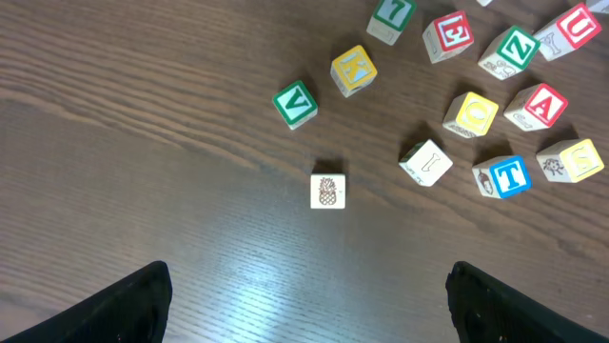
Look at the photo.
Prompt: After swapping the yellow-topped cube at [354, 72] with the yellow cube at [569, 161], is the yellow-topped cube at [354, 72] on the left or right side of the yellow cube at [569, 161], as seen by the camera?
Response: Right

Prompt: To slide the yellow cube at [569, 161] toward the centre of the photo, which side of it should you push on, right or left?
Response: Right

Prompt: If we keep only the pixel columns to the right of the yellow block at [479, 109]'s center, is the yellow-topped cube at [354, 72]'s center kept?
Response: No

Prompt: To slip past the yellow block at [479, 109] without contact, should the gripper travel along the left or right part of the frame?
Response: Left

